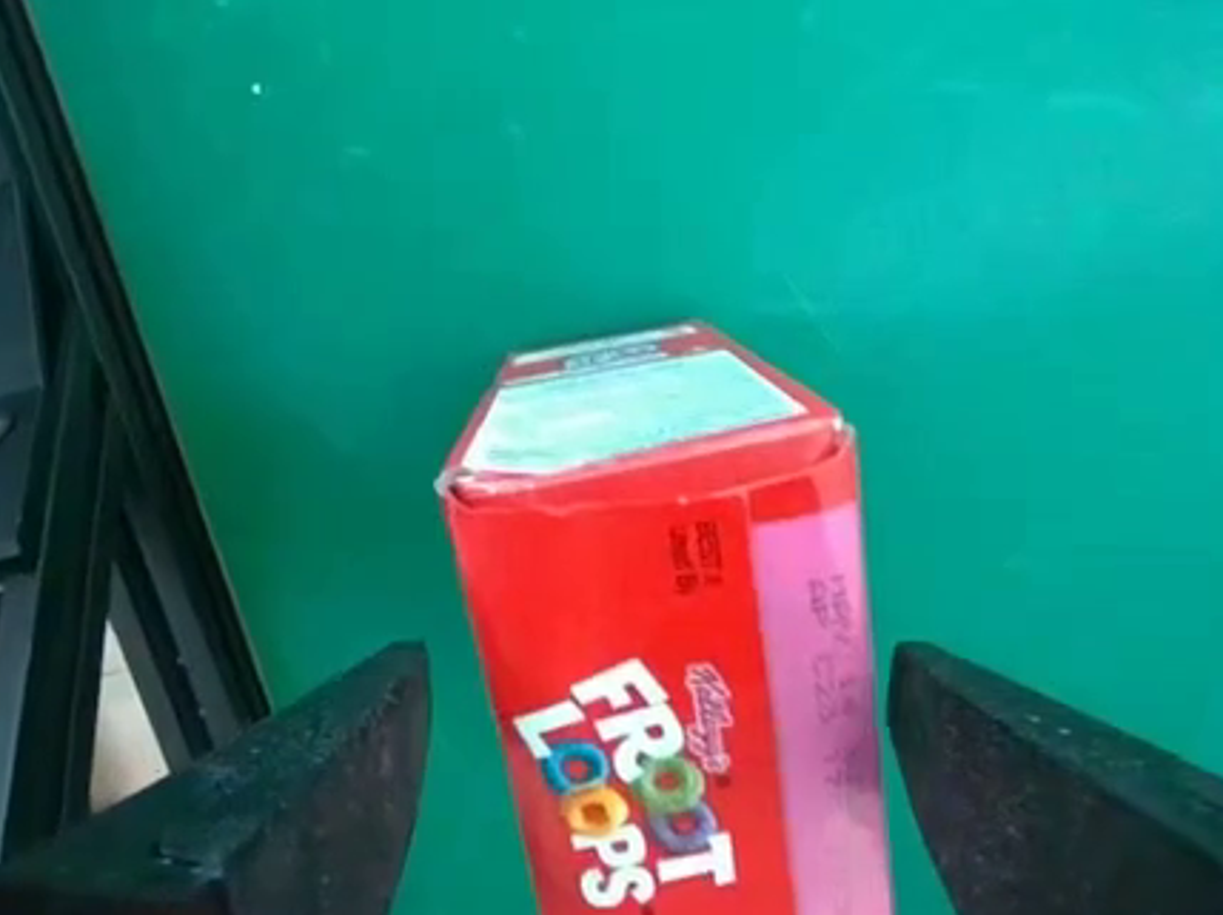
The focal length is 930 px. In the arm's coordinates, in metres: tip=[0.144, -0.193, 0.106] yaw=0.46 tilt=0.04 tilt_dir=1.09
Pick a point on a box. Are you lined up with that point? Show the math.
Box: pixel (648, 494)
Going straight down, the gripper lands at: (663, 679)
Offset right in the image ≈ -0.003 m
Offset up in the image ≈ 0.026 m
Image right, in the arm's axes = (cos(yaw), sin(yaw)) = (cos(0.46), sin(0.46)) = (0.896, 0.444)
Image up, in the arm's axes = (-sin(yaw), cos(yaw)) = (-0.444, 0.896)
Move = offset right × image right + offset up × image up = -0.003 × (0.896, 0.444) + 0.026 × (-0.444, 0.896) = (-0.014, 0.022) m
New position = tip + move = (0.144, -0.193) + (-0.014, 0.022) = (0.130, -0.171) m
Distance to move = √((-0.014)² + 0.022²) = 0.026 m
Lined up (within 0.02 m)? 0.026 ≥ 0.02, so no
